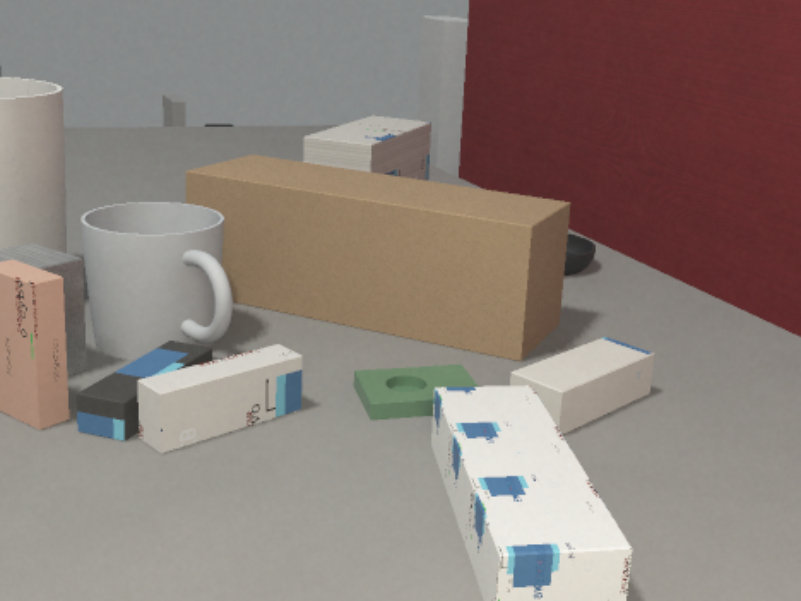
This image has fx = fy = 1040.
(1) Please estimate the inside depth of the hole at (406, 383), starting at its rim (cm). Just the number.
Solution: 0.6
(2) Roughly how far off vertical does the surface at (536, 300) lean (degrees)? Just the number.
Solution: 0
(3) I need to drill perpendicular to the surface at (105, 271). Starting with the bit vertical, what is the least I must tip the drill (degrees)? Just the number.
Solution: 86
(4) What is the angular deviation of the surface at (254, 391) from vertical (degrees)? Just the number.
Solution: 0
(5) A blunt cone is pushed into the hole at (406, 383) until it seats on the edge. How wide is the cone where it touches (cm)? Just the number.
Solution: 2.4
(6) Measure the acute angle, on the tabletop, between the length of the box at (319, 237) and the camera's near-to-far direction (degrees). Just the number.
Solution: 65
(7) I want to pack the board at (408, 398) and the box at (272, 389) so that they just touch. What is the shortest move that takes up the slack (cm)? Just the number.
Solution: 3.5
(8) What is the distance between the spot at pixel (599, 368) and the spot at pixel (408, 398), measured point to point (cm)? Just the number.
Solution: 11.1
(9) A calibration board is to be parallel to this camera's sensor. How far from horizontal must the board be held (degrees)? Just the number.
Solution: 72
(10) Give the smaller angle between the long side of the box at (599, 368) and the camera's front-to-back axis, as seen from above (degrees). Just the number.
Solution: 45
